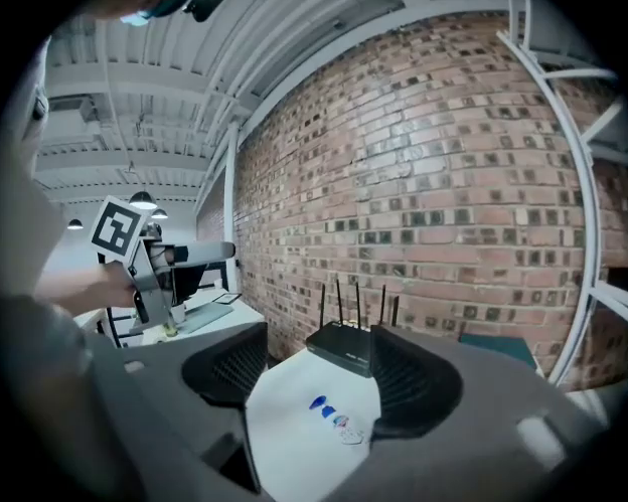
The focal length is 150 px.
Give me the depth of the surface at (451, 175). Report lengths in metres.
0.351 metres or so.

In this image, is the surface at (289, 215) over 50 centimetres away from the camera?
yes

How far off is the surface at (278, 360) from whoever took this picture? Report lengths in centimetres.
Estimated at 122.7 centimetres.

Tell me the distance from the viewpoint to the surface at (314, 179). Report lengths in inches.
About 29.6 inches from the camera.

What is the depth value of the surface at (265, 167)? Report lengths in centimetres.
The camera is 110.0 centimetres from the surface at (265, 167).

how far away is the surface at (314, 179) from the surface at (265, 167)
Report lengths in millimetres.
About 601 millimetres apart.

